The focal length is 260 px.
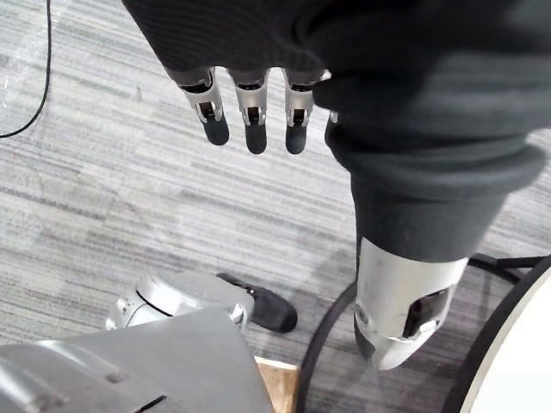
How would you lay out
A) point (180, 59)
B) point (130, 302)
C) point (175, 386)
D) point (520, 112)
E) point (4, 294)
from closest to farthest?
1. point (520, 112)
2. point (180, 59)
3. point (175, 386)
4. point (130, 302)
5. point (4, 294)

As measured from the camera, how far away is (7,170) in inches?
20.54

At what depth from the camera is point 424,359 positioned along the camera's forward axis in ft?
1.747

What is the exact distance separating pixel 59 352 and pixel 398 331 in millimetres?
130

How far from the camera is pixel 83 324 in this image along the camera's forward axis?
19.10 inches

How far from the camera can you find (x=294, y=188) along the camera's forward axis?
57.9 centimetres

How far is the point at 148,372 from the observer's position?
11.7 cm

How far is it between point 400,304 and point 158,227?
0.546 meters

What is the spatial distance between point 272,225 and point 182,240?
188 mm

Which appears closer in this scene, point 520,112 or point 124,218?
point 520,112

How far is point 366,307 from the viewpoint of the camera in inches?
2.90

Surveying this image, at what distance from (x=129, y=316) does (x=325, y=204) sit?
43.2cm

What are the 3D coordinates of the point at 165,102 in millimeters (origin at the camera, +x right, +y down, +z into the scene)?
(-260, -246, 576)

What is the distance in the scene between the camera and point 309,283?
1.762 feet

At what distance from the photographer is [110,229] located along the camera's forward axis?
52.2 cm

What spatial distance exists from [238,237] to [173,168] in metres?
0.205

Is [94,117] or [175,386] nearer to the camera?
[175,386]

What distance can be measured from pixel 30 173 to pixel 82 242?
7.14 inches

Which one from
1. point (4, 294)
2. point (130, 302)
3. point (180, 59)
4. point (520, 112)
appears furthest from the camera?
point (4, 294)

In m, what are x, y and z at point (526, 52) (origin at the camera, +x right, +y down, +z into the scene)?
(0.032, -0.021, 0.033)

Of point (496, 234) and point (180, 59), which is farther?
point (496, 234)

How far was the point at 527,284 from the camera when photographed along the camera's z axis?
0.246m

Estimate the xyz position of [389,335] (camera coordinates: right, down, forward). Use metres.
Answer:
(0.031, 0.035, 0.075)
